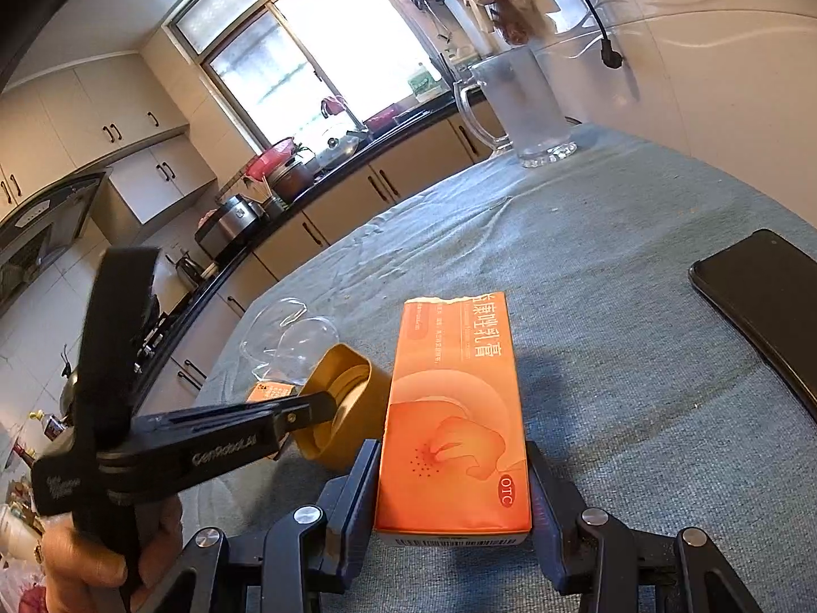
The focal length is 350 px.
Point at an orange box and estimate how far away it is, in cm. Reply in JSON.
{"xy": [452, 480], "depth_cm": 10.1}
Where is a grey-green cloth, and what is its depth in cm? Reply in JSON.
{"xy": [647, 400], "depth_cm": 12.8}
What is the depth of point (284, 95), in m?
1.428
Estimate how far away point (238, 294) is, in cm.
130.6
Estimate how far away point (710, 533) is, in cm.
8.0
